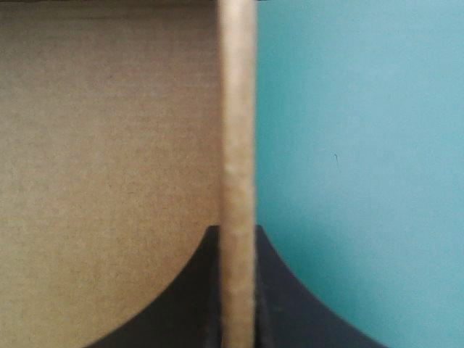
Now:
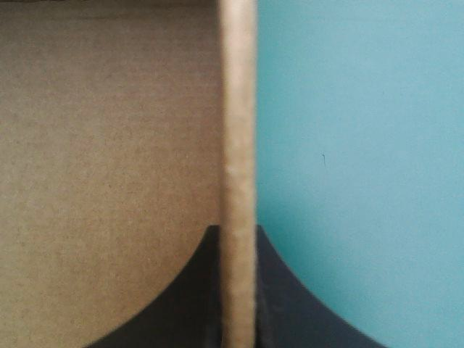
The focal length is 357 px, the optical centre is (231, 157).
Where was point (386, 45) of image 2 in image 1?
[395, 51]
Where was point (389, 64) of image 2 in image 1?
[398, 68]
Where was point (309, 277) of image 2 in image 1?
[326, 264]
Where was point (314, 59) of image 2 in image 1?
[328, 67]
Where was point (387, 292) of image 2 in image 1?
[399, 277]
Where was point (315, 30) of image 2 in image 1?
[329, 40]
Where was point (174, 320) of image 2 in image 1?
on the gripper
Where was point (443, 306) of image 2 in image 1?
[452, 290]
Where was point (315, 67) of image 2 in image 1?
[328, 74]
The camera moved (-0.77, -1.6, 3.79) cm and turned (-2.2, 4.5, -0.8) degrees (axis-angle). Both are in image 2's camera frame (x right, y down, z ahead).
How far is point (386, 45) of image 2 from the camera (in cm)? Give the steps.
Same point in image 1: (395, 51)
Lens distortion: small
Without the rotation = (395, 51) rotated by (2.2, -4.5, 0.8) degrees = (365, 42)
Shift in x = 365 − 386 = -21 px
Pixels from centre = 365 − 231 = 134 px
Depth = (focal length × move right − pixels from centre × move ahead) / shift = (357 × (-0.77) − 134 × 3.79) / (-21) = (-274.89 − 507.86) / (-21) = -782.75 / (-21) = 37.3 cm
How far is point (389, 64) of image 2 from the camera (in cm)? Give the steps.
Same point in image 1: (398, 68)
Lens distortion: small
Without the rotation = (398, 68) rotated by (2.2, -4.5, 0.8) degrees = (368, 59)
Shift in x = 368 − 389 = -21 px
Pixels from centre = 368 − 231 = 137 px
Depth = (focal length × move right − pixels from centre × move ahead) / shift = (357 × (-0.77) − 137 × 3.79) / (-21) = (-274.89 − 519.23) / (-21) = -794.12 / (-21) = 37.8 cm
